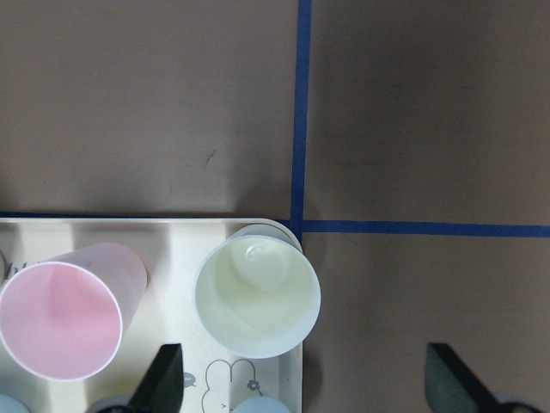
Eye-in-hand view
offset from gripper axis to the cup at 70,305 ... 17 centimeters to the left; 3 centimeters down
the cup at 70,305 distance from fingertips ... 22 centimeters
